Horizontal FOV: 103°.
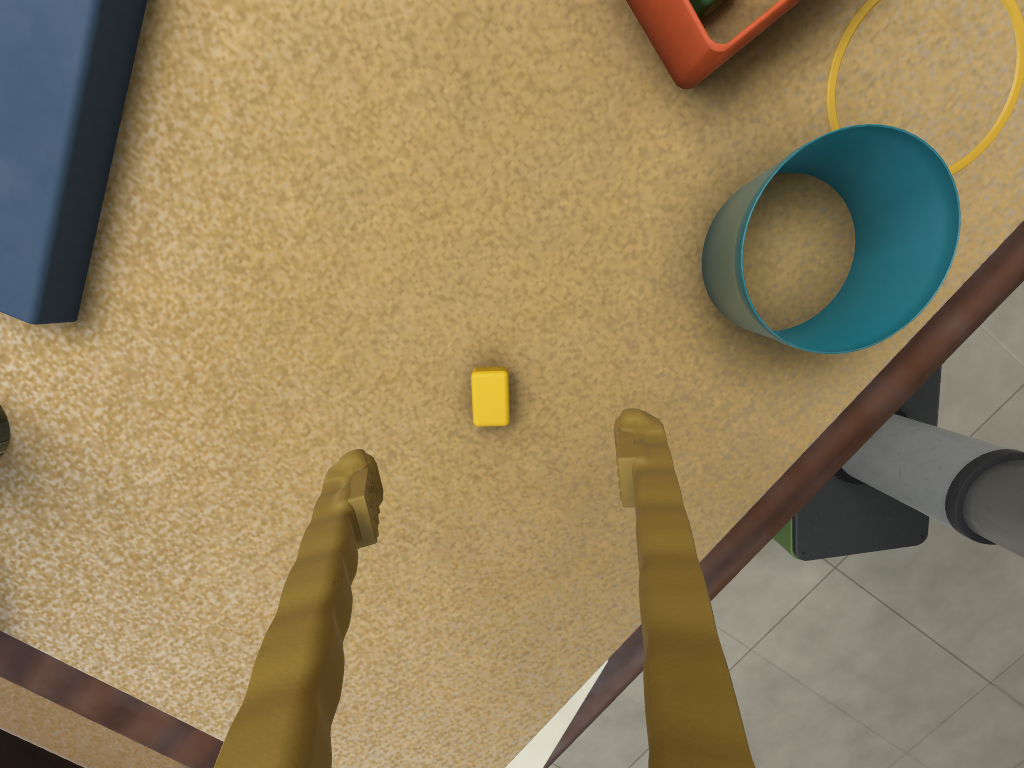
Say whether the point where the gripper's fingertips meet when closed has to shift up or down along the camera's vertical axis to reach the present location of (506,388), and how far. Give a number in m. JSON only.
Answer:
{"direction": "up", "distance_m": 0.027}

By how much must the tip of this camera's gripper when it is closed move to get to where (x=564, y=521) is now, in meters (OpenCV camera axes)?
(0.047, 0.078, 0.150)

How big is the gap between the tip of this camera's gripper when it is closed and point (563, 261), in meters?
0.160

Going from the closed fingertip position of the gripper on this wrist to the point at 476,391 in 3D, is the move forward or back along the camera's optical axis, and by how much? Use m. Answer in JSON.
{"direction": "forward", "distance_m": 0.107}

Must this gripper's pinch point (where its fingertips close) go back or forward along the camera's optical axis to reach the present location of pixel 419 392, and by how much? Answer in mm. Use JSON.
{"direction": "forward", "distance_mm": 125}

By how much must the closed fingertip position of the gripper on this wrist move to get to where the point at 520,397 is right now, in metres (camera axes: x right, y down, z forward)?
(0.012, -0.020, 0.127)

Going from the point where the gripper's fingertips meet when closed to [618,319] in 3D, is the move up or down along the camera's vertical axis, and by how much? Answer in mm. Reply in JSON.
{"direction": "up", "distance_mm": 75}

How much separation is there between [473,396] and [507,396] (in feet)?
0.077

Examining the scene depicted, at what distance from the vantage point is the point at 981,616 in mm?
1320

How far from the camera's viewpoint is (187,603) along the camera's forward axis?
33.2cm

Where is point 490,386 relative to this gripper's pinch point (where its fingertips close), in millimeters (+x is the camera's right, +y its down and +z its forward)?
(-8, -28, 106)

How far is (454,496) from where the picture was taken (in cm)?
31.5

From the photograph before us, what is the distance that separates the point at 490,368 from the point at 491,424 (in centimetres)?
3.9

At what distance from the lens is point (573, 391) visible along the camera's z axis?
29.7 centimetres

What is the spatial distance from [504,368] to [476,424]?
0.143 ft

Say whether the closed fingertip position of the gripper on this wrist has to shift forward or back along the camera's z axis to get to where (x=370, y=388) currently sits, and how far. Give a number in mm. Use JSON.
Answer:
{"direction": "forward", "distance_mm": 124}

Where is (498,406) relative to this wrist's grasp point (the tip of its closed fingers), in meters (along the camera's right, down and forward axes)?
(-0.003, -0.015, 0.109)

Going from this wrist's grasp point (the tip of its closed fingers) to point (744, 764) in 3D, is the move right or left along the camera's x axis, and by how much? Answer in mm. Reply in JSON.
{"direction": "right", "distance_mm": 33}

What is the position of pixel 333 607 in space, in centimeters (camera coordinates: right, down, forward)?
(-3.9, 4.9, 9.0)

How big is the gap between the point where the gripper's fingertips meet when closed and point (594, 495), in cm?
17.1
